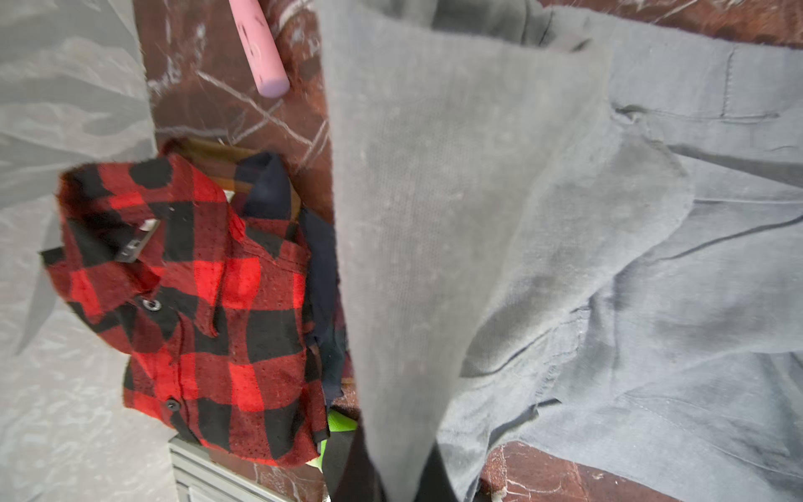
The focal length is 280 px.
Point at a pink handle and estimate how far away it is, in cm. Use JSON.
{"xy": [266, 65], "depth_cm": 22.0}
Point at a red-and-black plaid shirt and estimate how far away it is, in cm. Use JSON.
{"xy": [199, 309], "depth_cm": 22.2}
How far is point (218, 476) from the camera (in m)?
0.417
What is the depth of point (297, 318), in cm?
19.8
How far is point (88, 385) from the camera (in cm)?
34.6
